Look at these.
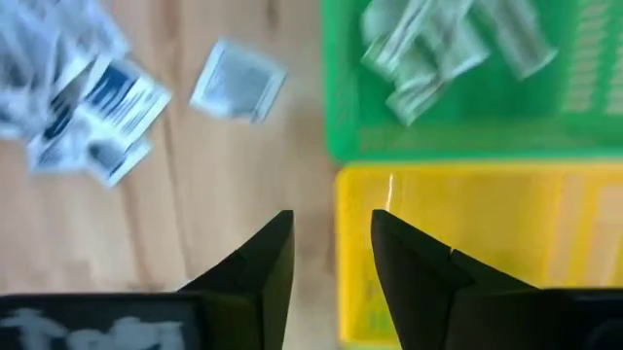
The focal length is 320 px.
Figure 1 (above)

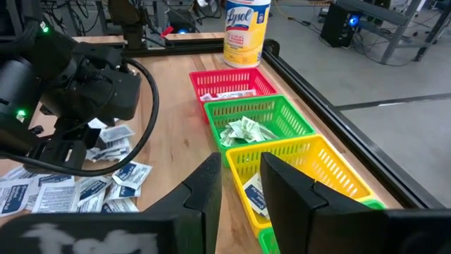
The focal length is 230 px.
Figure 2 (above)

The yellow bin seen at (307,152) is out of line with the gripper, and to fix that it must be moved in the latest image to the left.
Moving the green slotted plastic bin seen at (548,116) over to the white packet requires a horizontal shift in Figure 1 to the left.
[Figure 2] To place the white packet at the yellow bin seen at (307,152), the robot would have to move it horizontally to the right in the image.
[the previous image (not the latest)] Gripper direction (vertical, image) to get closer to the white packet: up.
